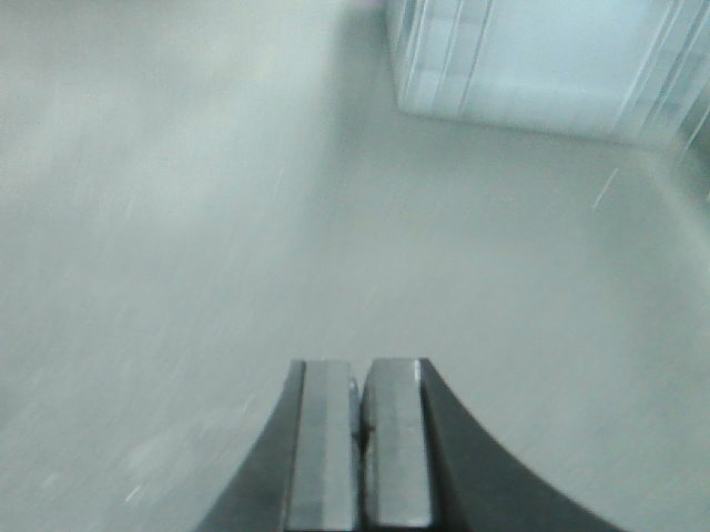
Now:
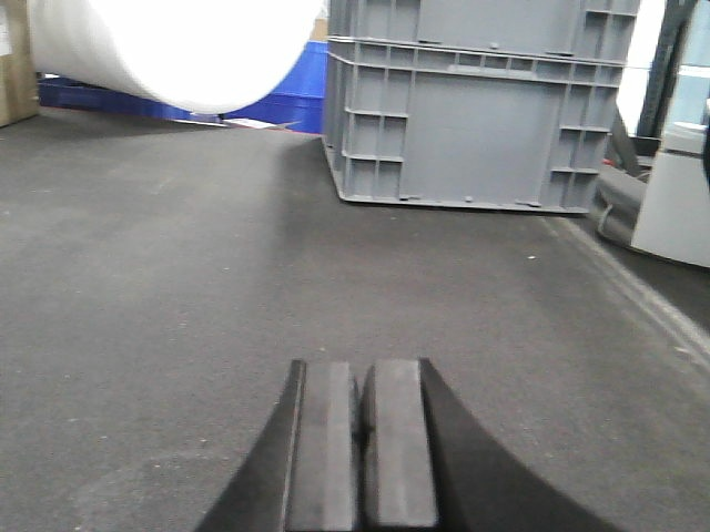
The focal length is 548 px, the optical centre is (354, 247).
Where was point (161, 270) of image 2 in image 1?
[210, 184]
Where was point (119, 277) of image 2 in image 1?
[168, 190]
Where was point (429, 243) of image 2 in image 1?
[490, 169]
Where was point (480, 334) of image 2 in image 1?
[529, 299]
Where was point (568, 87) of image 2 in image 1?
out of view
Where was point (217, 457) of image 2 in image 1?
hidden
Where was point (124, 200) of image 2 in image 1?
[173, 80]
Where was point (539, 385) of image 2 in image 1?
[580, 371]
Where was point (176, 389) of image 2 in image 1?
[223, 341]
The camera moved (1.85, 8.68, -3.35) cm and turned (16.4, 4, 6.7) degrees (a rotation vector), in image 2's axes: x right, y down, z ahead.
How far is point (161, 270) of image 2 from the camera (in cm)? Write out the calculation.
Same point in image 1: (210, 184)
Lens distortion: small
Corrected for the turn = (210, 184) rotated by (-16.4, -4, -6.7) degrees = (169, 362)
Disparity in y = 362 - 270 = 92 px
Pixels from centre = 362 - 247 = 115 px
Depth = (focal length * move down - pixels from centre * move ahead) / disparity = (548 * 8.68 - 115 * (-3.35)) / 92 = (4756.64 - (-385.25)) / 92 = 5141.89 / 92 = 55.9 cm
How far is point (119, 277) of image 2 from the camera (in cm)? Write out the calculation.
Same point in image 1: (168, 190)
Lens distortion: small
Corrected for the turn = (168, 190) rotated by (-16.4, -4, -6.7) degrees = (124, 374)
Disparity in y = 374 - 277 = 97 px
Pixels from centre = 374 - 247 = 127 px
Depth = (focal length * move down - pixels from centre * move ahead) / disparity = (548 * 8.68 - 127 * (-3.35)) / 97 = (4756.64 - (-425.45)) / 97 = 5182.09 / 97 = 53.4 cm
